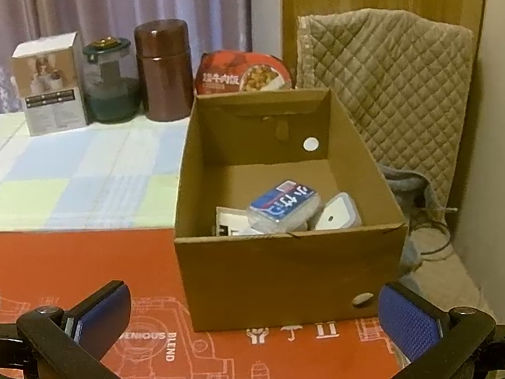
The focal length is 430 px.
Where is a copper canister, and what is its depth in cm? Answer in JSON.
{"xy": [162, 43], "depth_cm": 78.0}
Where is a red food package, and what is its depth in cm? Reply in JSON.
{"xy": [225, 72], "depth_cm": 83.2}
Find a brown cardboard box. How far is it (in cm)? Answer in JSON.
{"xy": [244, 141], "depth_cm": 68.1}
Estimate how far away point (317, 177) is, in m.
0.67
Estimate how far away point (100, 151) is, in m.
0.77
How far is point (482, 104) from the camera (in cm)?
95.6
